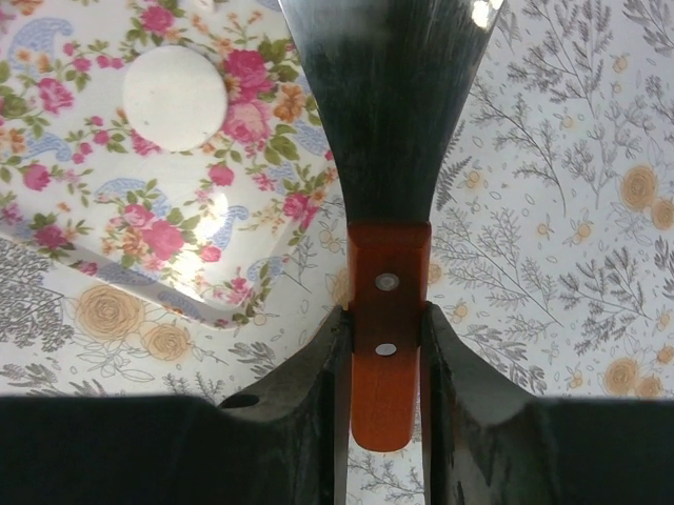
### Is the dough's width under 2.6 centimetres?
no

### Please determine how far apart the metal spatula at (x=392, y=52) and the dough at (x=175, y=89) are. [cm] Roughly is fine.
roughly 24 centimetres

